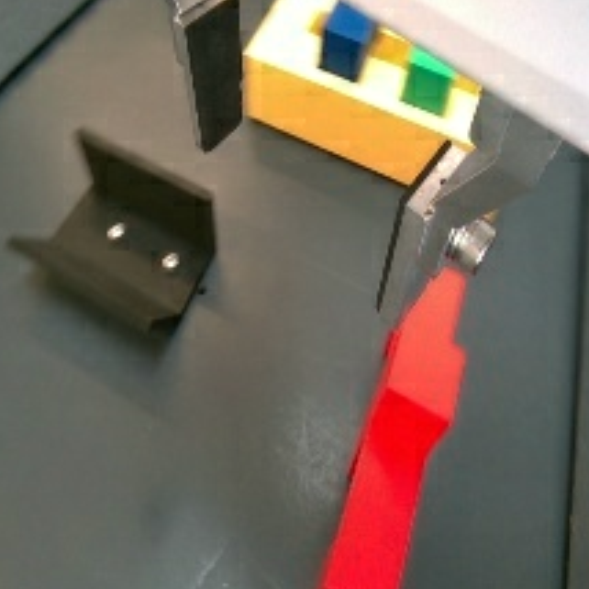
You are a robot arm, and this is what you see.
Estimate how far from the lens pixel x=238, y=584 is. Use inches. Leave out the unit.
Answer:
9.7
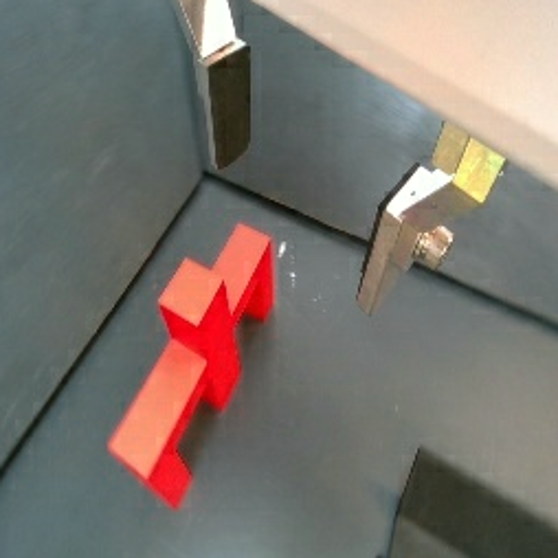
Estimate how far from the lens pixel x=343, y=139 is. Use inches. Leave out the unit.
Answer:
14.0
